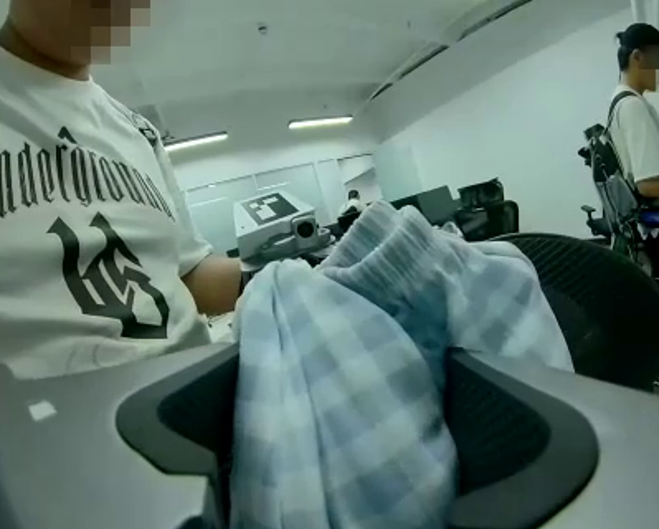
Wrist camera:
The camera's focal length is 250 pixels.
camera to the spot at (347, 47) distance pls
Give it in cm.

272.0cm

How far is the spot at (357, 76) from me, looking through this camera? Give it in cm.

363.8cm

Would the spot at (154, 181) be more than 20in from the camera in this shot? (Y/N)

N

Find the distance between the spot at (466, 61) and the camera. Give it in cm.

270.1cm

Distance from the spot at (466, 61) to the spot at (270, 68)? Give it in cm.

295.4cm

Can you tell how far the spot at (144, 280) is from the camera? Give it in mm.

238mm

